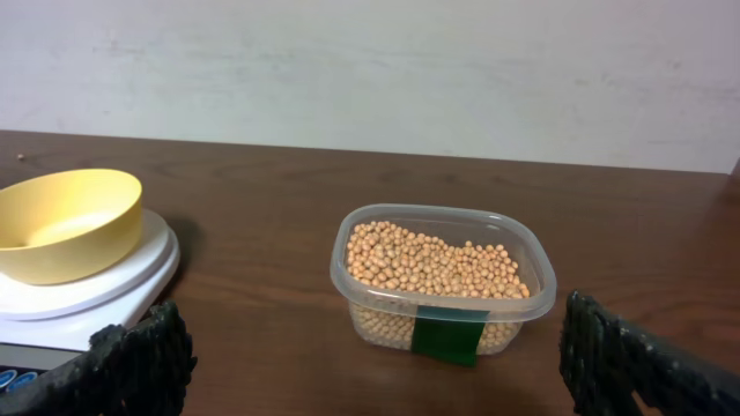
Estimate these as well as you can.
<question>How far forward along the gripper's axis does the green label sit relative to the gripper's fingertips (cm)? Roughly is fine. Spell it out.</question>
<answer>Thirteen centimetres</answer>
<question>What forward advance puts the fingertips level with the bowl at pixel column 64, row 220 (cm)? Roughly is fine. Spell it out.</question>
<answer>Twenty-three centimetres</answer>
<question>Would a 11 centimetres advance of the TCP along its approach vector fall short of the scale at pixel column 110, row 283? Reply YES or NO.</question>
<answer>YES</answer>
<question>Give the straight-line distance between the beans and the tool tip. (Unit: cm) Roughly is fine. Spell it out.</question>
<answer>Twenty-two centimetres</answer>
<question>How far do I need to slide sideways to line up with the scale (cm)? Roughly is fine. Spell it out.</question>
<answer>Twenty centimetres left</answer>
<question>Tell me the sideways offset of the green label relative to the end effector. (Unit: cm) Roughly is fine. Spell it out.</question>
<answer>Six centimetres right</answer>
